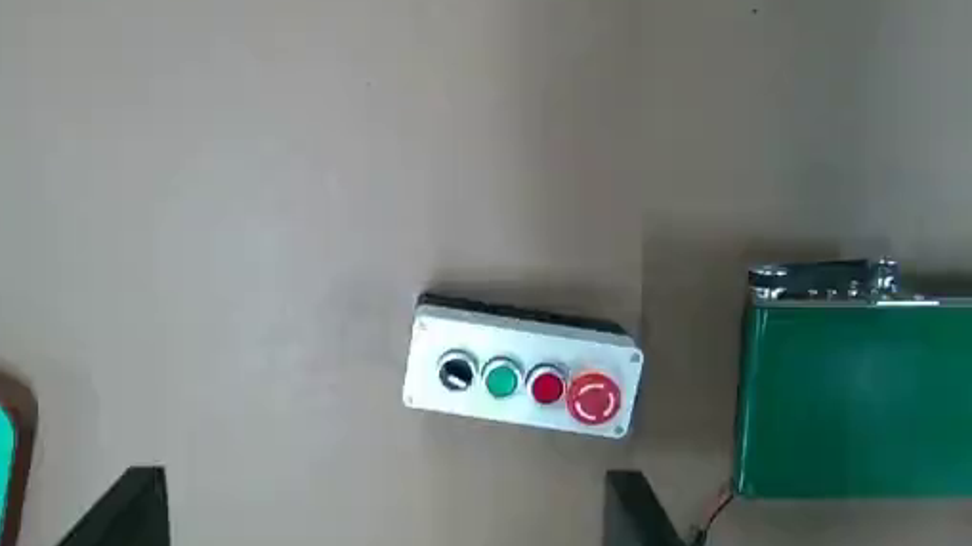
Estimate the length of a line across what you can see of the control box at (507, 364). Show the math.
Real size ≈ 17.0 cm
Edges: (409, 349), (637, 384)
Apparent size = √((637 − 409)² + (384 − 349)²) = 231 px
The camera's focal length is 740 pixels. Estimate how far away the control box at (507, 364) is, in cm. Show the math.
Depth = focal length × real size ÷ apparent size = 740 × 17.0 ÷ 231 = 54.5 cm
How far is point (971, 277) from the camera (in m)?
0.60
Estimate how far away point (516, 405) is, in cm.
54.2
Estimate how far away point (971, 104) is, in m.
0.57
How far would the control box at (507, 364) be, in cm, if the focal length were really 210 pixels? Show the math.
Depth = focal length × real size ÷ apparent size = 210 × 17.0 ÷ 231 = 15.5 cm
